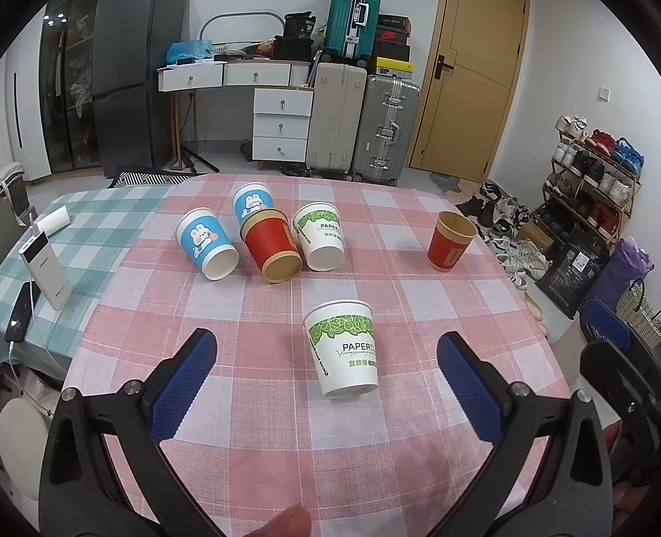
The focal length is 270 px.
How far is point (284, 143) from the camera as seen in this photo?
5.104 ft

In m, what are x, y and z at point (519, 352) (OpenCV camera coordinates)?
(0.293, 0.134, 0.319)

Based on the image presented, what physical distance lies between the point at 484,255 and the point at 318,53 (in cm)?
150.3

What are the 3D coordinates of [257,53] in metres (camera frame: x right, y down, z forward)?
(-0.469, -1.392, 1.250)

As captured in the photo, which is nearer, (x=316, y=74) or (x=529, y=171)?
(x=316, y=74)

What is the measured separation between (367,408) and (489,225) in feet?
5.85

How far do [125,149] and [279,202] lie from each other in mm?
1728

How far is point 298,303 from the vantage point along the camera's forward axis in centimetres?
34.3

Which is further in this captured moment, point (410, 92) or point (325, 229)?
point (410, 92)

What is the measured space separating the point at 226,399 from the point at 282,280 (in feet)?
0.59

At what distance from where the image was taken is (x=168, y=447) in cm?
17.5

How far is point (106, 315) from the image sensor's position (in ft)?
0.85

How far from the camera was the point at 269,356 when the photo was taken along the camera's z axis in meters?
0.28

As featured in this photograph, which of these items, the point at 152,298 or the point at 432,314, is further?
the point at 432,314

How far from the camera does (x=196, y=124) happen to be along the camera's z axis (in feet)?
5.77

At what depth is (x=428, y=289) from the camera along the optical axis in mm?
396

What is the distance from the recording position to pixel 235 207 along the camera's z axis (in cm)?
41.6
